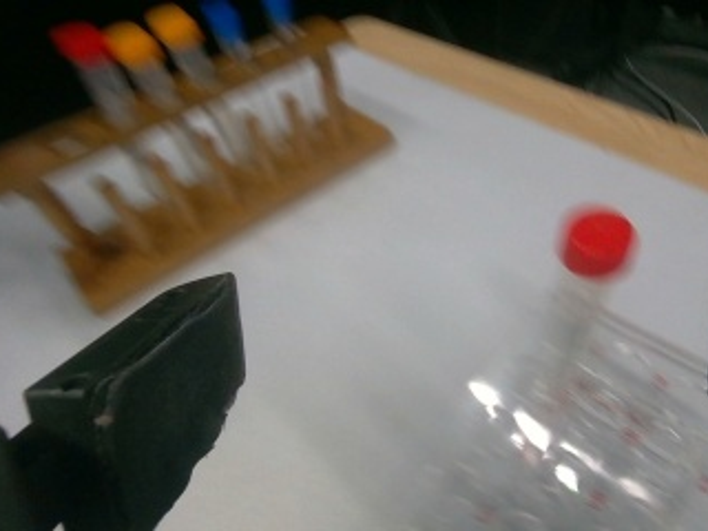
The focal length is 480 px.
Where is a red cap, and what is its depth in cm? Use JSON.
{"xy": [600, 233], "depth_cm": 13.9}
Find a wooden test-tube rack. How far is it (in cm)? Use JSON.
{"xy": [118, 257], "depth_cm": 30.5}
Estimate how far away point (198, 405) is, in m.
0.07
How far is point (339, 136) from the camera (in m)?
0.36
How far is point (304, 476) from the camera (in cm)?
22.3
